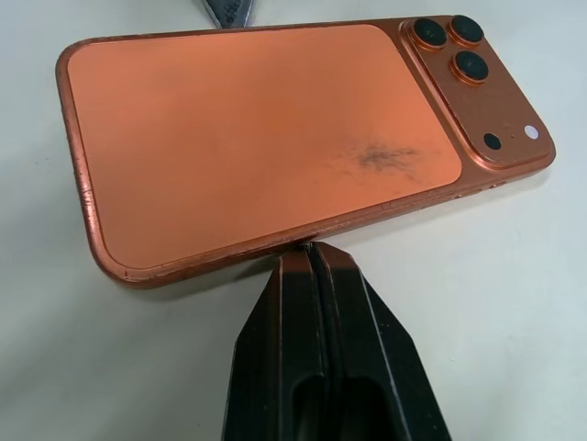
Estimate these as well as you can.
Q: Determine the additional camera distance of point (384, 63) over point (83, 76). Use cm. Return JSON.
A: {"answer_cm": 3.4}
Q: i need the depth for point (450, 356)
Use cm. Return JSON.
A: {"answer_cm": 10.5}
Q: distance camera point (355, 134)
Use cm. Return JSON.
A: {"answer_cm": 10.7}
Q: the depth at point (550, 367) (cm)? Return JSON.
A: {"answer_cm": 11.1}
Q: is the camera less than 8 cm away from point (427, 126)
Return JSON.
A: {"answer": false}
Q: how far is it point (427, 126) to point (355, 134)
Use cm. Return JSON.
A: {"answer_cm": 2.9}
